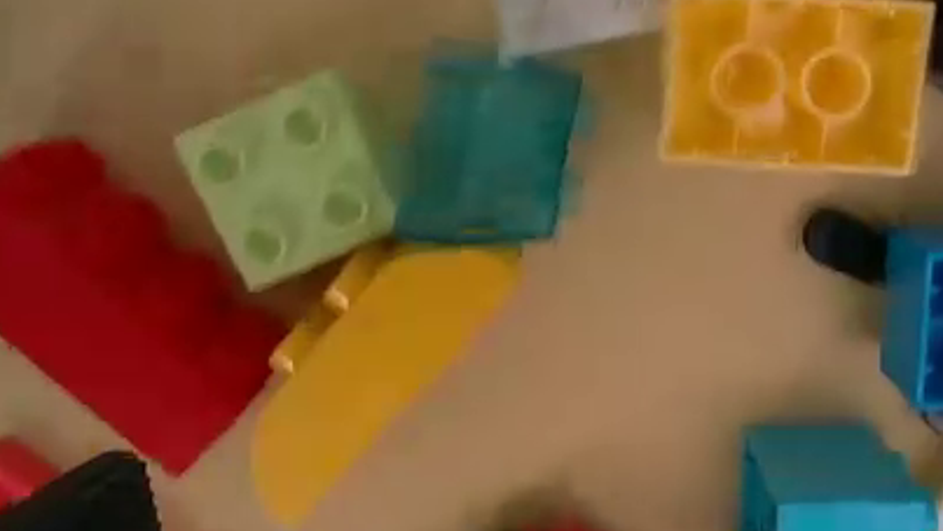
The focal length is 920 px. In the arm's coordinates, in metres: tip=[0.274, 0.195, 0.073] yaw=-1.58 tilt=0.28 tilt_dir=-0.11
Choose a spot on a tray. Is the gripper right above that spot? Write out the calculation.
Tray: pixel (644, 326)
Spot straight below the gripper: (582, 243)
Gap right in the image ≈ 0.013 m
Gap up in the image ≈ -0.019 m
Image right, in the arm's axes = (cos(yaw), sin(yaw)) = (cos(-1.58), sin(-1.58)) = (-0.009, -1.000)
Image up, in the arm's axes = (-sin(yaw), cos(yaw)) = (1.000, -0.009)
Move = gap right × image right + gap up × image up = 0.013 × (-0.009, -1.000) + (-0.019) × (1.000, -0.009) = (-0.019, -0.013) m
Goal = tip + move = (0.274, 0.195) + (-0.019, -0.013) = (0.255, 0.182) m
Length of the move = √((-0.019)² + (-0.013)²) = 0.023 m
Lined up (within 0.02 m)? 0.023 ≥ 0.02, so no
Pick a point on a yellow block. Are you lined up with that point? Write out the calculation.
Yellow block: pixel (796, 83)
Spot straight below the gripper: (582, 243)
Gap right in the image ≈ 0.039 m
Gap up in the image ≈ 0.036 m
Image right, in the arm's axes = (cos(yaw), sin(yaw)) = (cos(-1.58), sin(-1.58)) = (-0.009, -1.000)
Image up, in the arm's axes = (-sin(yaw), cos(yaw)) = (1.000, -0.009)
Move = gap right × image right + gap up × image up = 0.039 × (-0.009, -1.000) + 0.036 × (1.000, -0.009) = (0.036, -0.039) m
Goal = tip + move = (0.274, 0.195) + (0.036, -0.039) = (0.310, 0.156) m
Length of the move = √(0.036² + (-0.039)²) = 0.053 m
Lined up (within 0.02 m)? 0.053 ≥ 0.02, so no
